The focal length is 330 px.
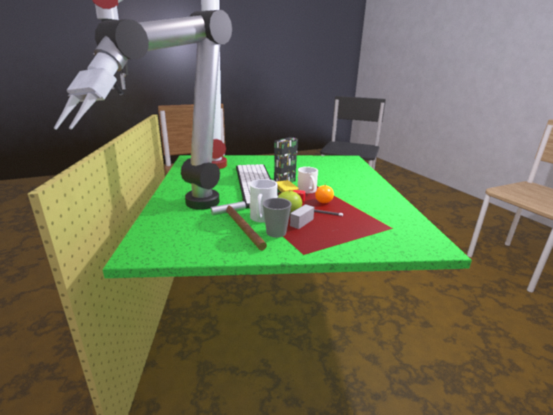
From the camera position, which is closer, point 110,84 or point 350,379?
point 110,84

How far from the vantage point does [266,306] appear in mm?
1687

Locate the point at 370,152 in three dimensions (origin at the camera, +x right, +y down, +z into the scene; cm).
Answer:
(75.7, -44.4, 268.5)

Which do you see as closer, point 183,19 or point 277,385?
point 183,19

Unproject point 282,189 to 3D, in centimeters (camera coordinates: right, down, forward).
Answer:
(2.1, -6.7, 121.1)

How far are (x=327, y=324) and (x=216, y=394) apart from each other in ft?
1.95

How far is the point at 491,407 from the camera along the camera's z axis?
1.22m

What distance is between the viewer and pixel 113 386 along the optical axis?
1048 mm

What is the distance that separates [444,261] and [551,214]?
1.27 m

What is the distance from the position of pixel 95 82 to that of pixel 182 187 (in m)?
0.57

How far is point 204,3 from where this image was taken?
123.1 cm

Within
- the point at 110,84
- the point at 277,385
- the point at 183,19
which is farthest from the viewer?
the point at 277,385

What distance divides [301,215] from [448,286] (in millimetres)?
1339

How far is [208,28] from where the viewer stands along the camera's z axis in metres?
0.92

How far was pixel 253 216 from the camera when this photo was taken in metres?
1.02

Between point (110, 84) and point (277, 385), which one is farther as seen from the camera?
point (277, 385)

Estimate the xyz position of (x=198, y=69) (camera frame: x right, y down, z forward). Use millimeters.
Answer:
(-231, -406, 978)

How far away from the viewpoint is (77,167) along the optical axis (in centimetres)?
84.2

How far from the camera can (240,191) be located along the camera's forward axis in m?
1.25

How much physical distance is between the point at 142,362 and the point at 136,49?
114.6 centimetres

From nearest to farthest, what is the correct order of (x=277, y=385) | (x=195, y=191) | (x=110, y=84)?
1. (x=110, y=84)
2. (x=195, y=191)
3. (x=277, y=385)

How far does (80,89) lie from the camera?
29.50 inches

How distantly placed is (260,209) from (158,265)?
0.34 m
